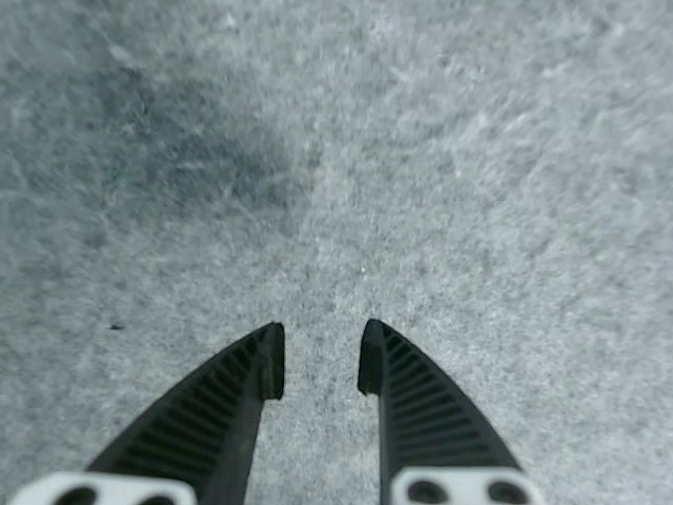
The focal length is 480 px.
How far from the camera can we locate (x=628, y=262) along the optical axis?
0.574 ft

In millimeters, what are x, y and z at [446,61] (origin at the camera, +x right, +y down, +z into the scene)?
(41, -65, 167)

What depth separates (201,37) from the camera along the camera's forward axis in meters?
0.17

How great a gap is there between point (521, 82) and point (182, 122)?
120 mm

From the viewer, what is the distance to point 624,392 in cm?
18.2

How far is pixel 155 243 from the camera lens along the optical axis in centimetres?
18.1

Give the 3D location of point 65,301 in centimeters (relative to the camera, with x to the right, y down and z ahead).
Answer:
(-10.2, 2.0, 18.6)

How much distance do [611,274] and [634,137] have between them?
0.05 metres

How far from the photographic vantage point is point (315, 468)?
192 millimetres

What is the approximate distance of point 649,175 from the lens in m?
0.17

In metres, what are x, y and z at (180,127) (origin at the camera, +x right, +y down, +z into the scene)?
(-0.054, -0.044, 0.174)

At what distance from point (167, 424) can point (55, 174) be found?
0.423 ft

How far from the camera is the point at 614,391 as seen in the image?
183 millimetres

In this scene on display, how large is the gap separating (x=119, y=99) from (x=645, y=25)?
0.18m

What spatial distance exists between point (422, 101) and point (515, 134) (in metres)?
0.04

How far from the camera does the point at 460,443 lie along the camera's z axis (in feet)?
0.28

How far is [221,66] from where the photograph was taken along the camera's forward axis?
17.0 centimetres

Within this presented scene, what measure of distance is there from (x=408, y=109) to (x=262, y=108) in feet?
0.17

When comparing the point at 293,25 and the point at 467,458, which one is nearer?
the point at 467,458

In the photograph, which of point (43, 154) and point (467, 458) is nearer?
point (467, 458)
